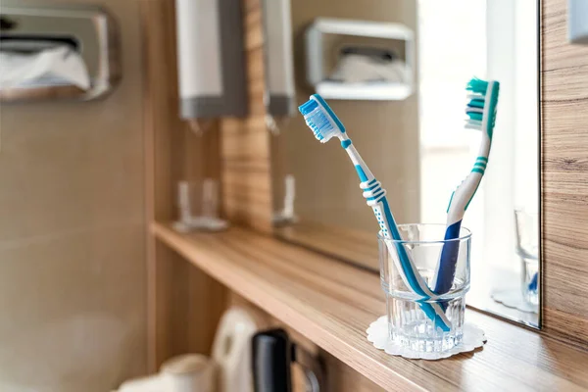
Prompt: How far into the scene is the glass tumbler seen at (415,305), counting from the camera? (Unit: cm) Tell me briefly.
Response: Close to 62.5 centimeters.

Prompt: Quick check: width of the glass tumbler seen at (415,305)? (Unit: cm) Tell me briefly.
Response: Approximately 6.1 centimeters.

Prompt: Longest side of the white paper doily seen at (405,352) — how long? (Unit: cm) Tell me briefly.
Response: 8.6 centimeters or so.

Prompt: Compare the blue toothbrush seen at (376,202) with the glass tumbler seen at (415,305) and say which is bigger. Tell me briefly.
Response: The blue toothbrush is physically larger.

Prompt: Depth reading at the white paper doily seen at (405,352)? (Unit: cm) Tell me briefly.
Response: Roughly 61.6 centimeters.

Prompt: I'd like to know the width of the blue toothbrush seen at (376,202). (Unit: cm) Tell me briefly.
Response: roughly 1.3 centimeters

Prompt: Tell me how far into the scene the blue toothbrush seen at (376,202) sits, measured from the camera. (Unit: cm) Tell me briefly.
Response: It's roughly 62.7 centimeters from the lens.

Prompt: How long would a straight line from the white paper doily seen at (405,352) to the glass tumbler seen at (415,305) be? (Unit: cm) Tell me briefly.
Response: About 3.4 centimeters apart.

